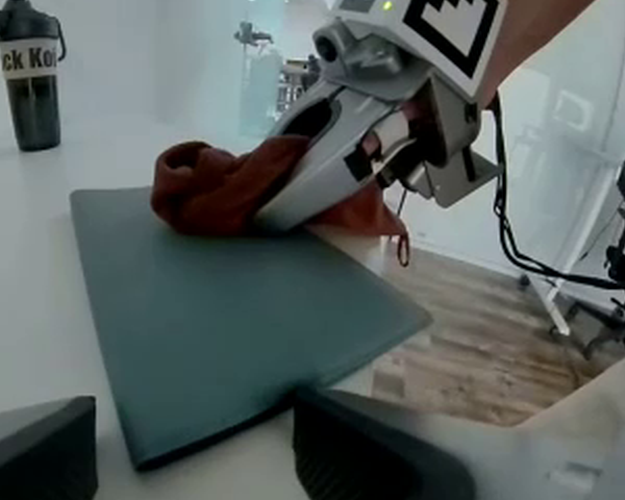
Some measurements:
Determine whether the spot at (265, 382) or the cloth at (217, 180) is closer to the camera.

The spot at (265, 382).

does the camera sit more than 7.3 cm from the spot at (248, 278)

Yes.

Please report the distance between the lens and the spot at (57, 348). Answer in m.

Approximately 0.102 m.

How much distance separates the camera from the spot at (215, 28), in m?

Approximately 0.981 m.

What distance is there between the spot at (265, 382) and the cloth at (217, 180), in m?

Approximately 0.119 m.

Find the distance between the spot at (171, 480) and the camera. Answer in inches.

Approximately 3.1 in.

